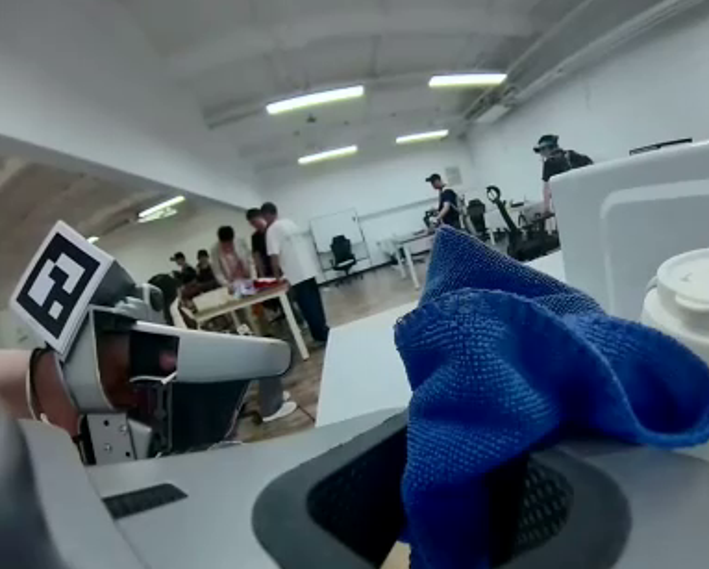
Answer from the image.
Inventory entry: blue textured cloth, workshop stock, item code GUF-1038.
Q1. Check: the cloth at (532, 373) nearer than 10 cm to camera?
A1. Yes.

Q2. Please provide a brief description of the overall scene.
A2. The photograph shows a spacious indoor workspace with white walls and bright ceiling lights. A piece of blue textured fabric is prominent in the foreground, next to white surfaces and gripper hardware. In the background, several people are gathered around or standing near tables.

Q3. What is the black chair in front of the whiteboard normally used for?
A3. Sitting on.

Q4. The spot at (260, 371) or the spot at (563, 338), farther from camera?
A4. The spot at (260, 371).

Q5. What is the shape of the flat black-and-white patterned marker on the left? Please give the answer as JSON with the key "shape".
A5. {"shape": "square"}

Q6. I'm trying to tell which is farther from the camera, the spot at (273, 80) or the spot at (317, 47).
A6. The spot at (273, 80).

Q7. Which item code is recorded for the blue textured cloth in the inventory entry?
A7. The recorded item code is GUF-1038.

